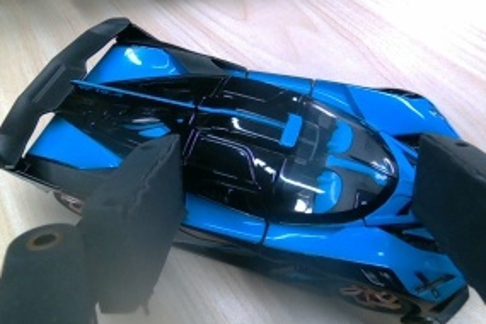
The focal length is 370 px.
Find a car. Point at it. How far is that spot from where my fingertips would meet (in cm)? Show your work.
Where the fingertips would meet: at (294, 159), depth ≈ 11.2 cm
Car: at (299, 145), depth ≈ 10.5 cm
Ahead = object depth − fingertip depth = 10.5 − 11.2 = -0.7 cm
Right of the fingertips ≈ 0.1 cm
Down from the fingertips ≈ -0.4 cm
Total distance = √(ahead² + right² + down²) = √((-0.7)² + 0.1² + (-0.4)²) = 0.8 cm
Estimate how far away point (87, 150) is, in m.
0.11
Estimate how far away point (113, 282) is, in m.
0.06
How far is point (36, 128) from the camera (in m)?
0.12
